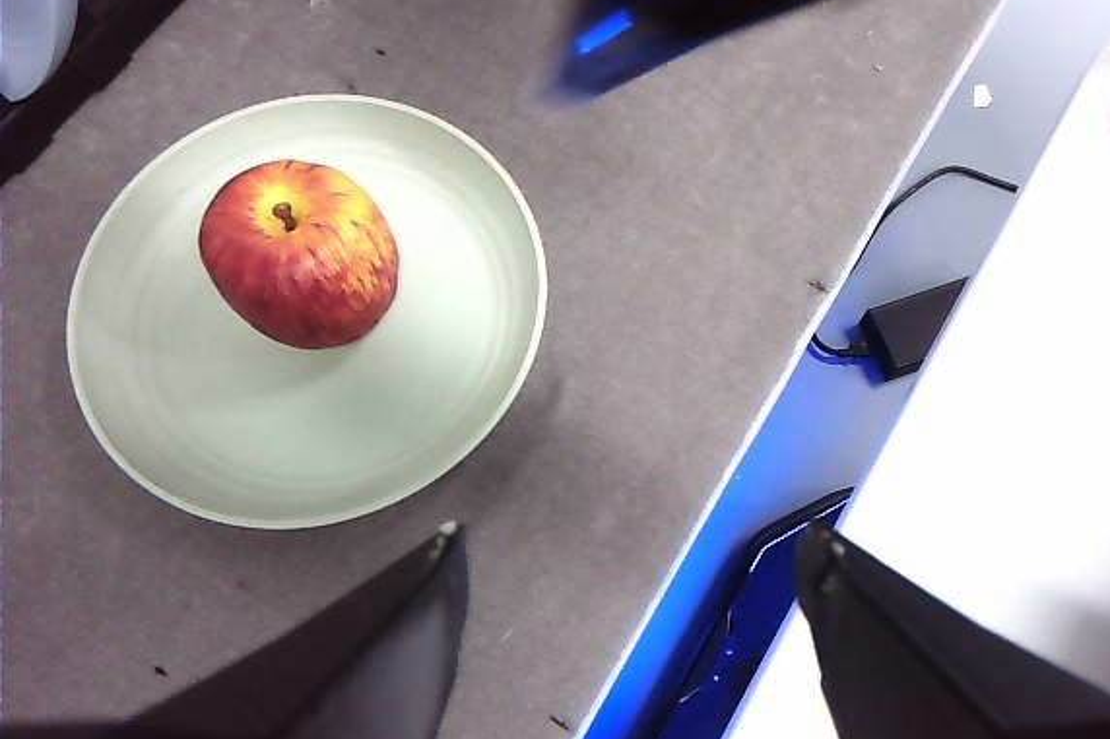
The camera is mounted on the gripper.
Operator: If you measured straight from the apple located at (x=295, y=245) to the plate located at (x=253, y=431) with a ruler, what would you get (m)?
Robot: 0.09 meters
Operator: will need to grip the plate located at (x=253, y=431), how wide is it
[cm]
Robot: 20 centimeters
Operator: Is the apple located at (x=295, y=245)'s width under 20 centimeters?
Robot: yes
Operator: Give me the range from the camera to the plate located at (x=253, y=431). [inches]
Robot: 15 inches
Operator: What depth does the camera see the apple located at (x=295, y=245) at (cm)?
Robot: 33 centimeters
